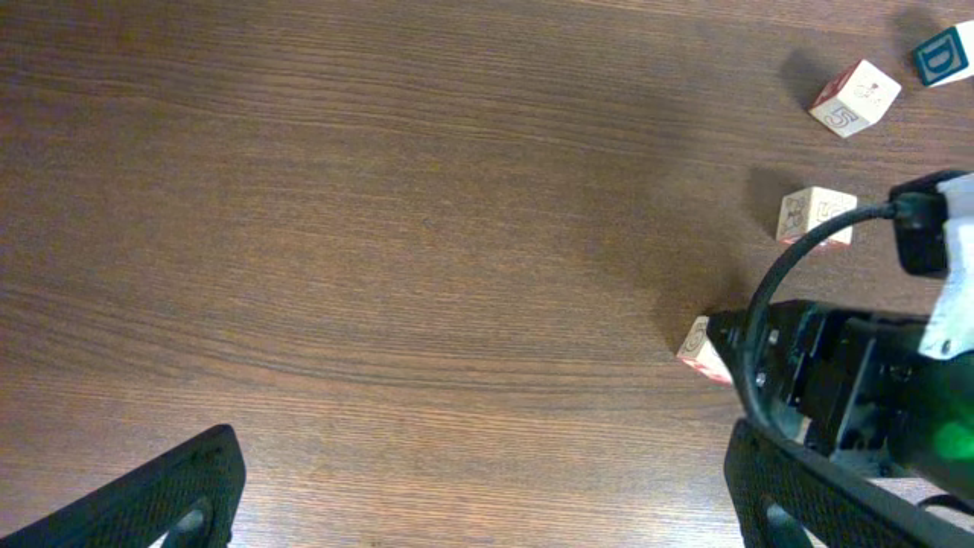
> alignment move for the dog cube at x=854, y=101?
23 centimeters to the right, 3 centimeters up
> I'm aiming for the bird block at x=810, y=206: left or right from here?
Right
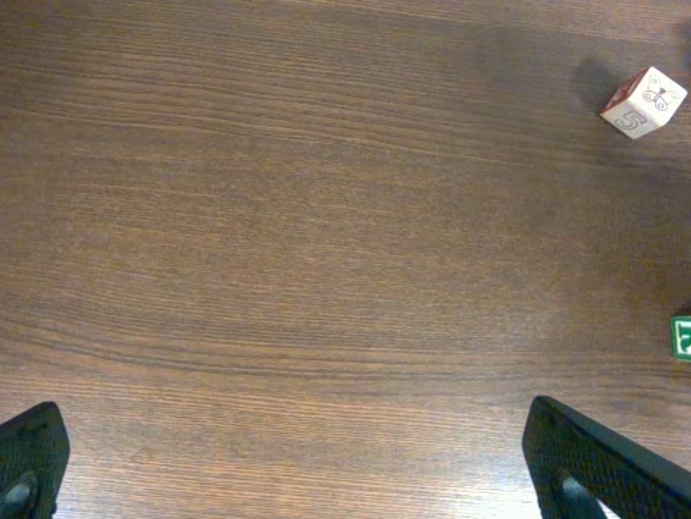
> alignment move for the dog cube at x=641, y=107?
23 centimeters to the right, 3 centimeters up
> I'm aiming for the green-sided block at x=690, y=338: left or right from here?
Right
